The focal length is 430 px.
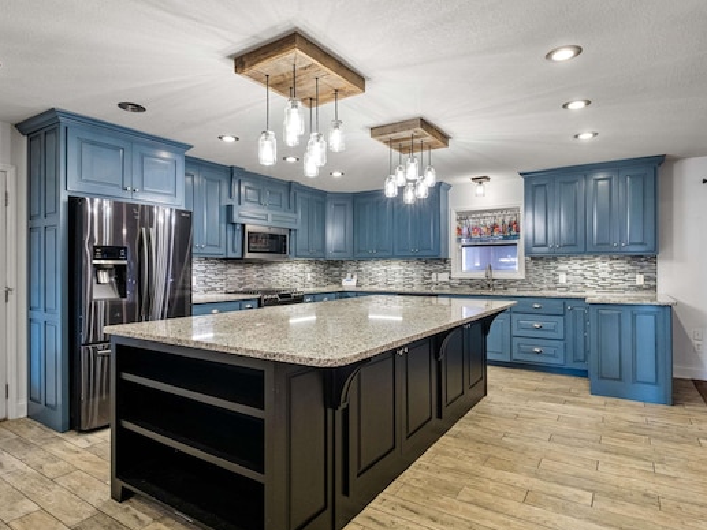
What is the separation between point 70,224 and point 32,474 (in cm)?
171

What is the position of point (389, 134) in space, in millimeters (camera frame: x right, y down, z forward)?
(285, -1035, 3450)

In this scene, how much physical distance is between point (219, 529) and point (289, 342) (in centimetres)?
86

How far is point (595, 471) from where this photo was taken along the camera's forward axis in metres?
2.50

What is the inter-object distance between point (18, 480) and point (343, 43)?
299 centimetres

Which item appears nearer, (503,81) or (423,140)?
(503,81)

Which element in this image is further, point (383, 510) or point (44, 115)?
point (44, 115)

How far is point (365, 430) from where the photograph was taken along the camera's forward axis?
2.12 meters

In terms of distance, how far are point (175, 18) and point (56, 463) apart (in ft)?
8.67

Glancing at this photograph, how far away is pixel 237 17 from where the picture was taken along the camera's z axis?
1.99m

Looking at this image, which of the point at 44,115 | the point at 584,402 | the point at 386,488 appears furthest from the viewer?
the point at 584,402

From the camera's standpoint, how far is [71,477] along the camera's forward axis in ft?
8.17

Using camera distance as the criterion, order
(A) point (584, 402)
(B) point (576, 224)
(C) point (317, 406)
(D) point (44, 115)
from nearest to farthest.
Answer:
(C) point (317, 406) → (D) point (44, 115) → (A) point (584, 402) → (B) point (576, 224)

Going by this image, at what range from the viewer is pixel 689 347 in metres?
4.57

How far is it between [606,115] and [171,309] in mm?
3779

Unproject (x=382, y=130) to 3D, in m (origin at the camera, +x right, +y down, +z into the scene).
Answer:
(0.23, -1.07, 3.45)

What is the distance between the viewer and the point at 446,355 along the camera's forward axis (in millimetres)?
3067

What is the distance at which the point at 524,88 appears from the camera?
273 cm

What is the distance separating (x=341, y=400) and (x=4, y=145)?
3509mm

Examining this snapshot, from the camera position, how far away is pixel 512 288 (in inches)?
220

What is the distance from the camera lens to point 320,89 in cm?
258

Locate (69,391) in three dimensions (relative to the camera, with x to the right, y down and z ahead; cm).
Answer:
(-212, 95, 326)
